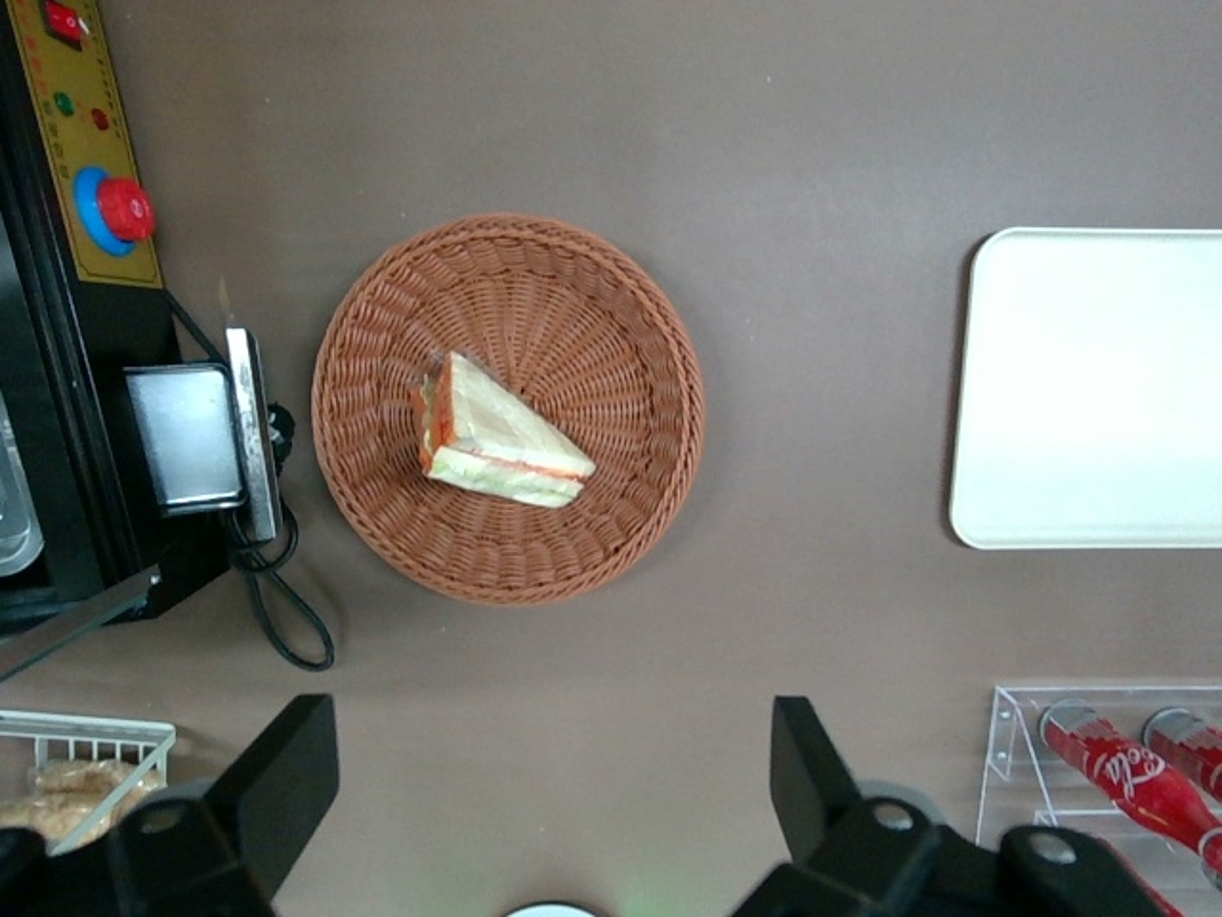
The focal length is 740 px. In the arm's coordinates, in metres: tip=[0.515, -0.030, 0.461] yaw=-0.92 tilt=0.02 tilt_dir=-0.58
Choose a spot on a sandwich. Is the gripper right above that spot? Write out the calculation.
Sandwich: pixel (485, 444)
Where the gripper would land: (587, 446)
Error right in the image: about -0.066 m
Error up in the image: about 0.017 m
Image right, in the arm's axes = (cos(yaw), sin(yaw)) = (cos(-0.92), sin(-0.92)) = (0.606, -0.796)
Image up, in the arm's axes = (-sin(yaw), cos(yaw)) = (0.796, 0.606)
Move = error right * image right + error up * image up = -0.066 * (0.606, -0.796) + 0.017 * (0.796, 0.606) = (-0.026, 0.063) m
New position = tip + move = (0.515, -0.030) + (-0.026, 0.063) = (0.489, 0.033) m
Length of the move = sqrt((-0.026)^2 + 0.063^2) = 0.068 m
Lined up (within 0.02 m)? 0.068 >= 0.02, so no
